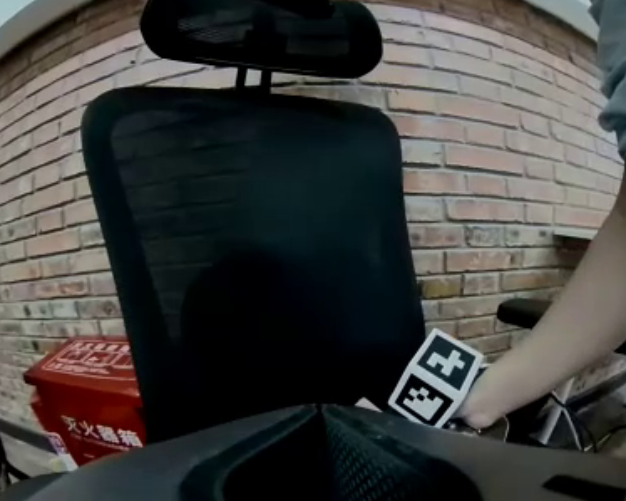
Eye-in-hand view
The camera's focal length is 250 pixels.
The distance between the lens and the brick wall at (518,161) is 54.2 centimetres.
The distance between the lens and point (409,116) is 52.2 centimetres.
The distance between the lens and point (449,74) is 51.1 centimetres.
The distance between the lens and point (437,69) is 50.9 centimetres.
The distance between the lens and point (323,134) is 43.1 centimetres.
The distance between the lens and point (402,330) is 41.7 centimetres.
